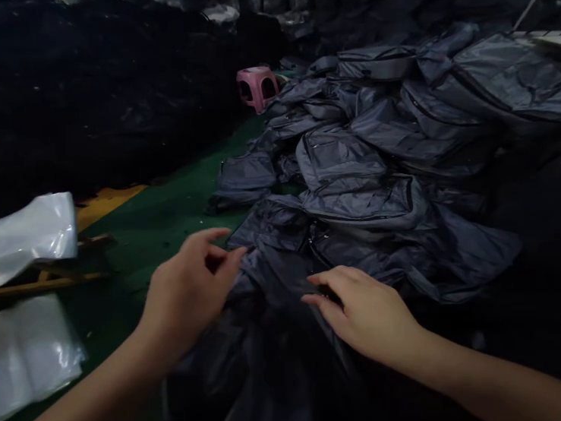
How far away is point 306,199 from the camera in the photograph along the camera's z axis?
42.91 inches

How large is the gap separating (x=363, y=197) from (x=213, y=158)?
4.167ft

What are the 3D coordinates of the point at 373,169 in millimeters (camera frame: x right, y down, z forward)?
(403, -232, 991)

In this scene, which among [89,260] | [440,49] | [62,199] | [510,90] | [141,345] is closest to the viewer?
[141,345]

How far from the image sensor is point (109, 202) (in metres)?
1.568

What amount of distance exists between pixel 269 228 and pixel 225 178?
20.62 inches

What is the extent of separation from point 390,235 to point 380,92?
2.835 feet

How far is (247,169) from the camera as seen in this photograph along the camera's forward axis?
4.813 ft

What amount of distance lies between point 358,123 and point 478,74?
1.543 feet

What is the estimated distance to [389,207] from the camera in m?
0.862

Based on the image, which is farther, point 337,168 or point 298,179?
point 298,179

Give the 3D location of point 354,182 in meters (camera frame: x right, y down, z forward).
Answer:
(0.314, -0.156, 0.983)

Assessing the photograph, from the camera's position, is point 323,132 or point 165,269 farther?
point 323,132

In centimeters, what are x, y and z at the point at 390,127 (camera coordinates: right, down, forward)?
(48.8, -48.5, 99.9)

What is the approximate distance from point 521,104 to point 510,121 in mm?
73

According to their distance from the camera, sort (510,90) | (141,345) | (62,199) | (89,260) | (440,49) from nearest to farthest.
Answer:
1. (141,345)
2. (510,90)
3. (440,49)
4. (62,199)
5. (89,260)

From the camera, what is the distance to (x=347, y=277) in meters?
0.250

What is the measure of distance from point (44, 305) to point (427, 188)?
65.63 inches

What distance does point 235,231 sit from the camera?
44.65 inches

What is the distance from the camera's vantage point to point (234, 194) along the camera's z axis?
1310 millimetres

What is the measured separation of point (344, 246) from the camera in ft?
3.122

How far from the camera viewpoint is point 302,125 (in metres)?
1.341

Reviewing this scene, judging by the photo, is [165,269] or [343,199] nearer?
[165,269]
